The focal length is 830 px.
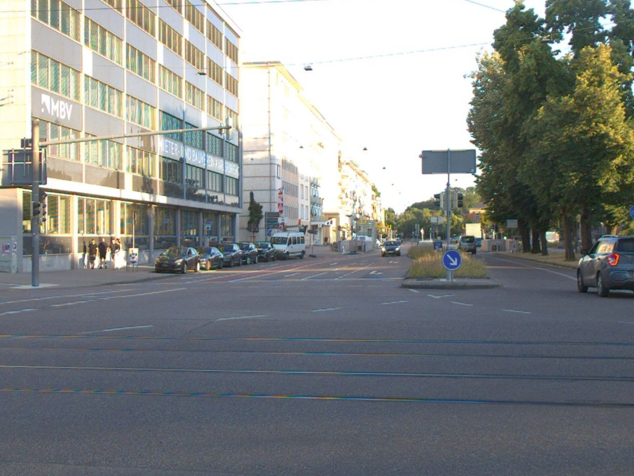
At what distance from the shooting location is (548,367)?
961cm

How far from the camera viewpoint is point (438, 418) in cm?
689

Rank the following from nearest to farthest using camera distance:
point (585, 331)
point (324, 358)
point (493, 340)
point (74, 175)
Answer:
point (324, 358) < point (493, 340) < point (585, 331) < point (74, 175)

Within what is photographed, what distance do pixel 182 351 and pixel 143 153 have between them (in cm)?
4896

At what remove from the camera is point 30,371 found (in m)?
9.46

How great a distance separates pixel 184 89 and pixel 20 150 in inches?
1127

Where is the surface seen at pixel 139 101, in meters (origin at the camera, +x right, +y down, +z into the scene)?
(-12.50, -9.11, 57.49)

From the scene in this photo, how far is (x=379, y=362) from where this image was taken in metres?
10.00

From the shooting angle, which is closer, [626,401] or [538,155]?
[626,401]

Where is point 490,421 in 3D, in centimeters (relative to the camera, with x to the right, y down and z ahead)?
(141, 143, 688)

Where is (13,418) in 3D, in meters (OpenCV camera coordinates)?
(-2.54, 1.44, 6.83)

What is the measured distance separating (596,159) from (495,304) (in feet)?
94.3

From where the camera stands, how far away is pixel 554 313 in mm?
16394

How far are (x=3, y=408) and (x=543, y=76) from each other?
48801mm

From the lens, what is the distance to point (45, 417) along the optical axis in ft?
22.8

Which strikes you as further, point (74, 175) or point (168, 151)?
point (168, 151)

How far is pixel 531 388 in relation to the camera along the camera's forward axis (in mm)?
8261

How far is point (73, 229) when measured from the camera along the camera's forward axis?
156 feet

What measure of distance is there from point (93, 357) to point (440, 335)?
209 inches

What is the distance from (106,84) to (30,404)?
46.6 meters

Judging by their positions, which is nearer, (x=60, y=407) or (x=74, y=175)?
(x=60, y=407)

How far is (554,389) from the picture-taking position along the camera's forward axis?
8.31m

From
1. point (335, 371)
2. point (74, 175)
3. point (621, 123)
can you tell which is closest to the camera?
point (335, 371)
